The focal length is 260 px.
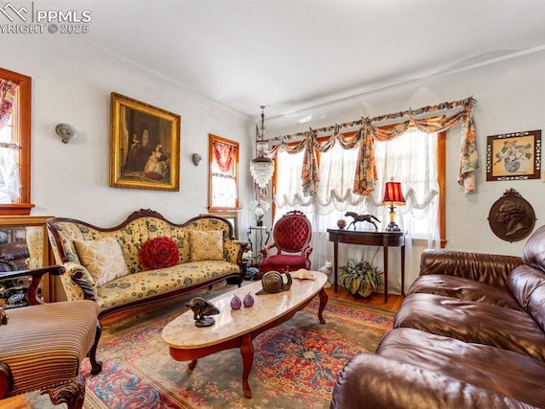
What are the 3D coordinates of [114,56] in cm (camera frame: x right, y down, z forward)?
(-174, -163, 286)

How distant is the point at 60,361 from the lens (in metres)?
1.12

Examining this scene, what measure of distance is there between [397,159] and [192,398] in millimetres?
3338

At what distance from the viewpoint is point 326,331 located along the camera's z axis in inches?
89.3

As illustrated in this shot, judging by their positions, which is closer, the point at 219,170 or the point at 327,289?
the point at 327,289

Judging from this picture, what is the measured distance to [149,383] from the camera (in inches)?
63.9

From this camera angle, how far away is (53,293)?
242 cm

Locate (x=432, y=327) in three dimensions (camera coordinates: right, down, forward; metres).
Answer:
(0.85, 0.65, 1.33)

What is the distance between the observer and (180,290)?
8.43 feet

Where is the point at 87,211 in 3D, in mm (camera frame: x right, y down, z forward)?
(-1922, 70, 2712)

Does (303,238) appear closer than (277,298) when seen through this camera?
No

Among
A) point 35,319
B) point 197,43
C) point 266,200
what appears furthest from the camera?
point 266,200

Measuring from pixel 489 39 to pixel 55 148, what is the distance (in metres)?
4.31

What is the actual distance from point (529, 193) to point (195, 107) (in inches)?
165

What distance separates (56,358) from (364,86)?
3.88 m

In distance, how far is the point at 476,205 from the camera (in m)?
2.88

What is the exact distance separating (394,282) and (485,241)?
1134mm

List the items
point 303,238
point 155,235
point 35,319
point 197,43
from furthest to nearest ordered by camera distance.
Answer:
point 303,238
point 155,235
point 197,43
point 35,319

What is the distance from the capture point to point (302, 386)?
1582 millimetres

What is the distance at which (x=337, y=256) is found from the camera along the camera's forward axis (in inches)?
143

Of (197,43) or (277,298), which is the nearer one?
(277,298)

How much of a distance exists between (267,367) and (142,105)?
10.1ft

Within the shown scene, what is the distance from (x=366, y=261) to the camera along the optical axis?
11.5ft
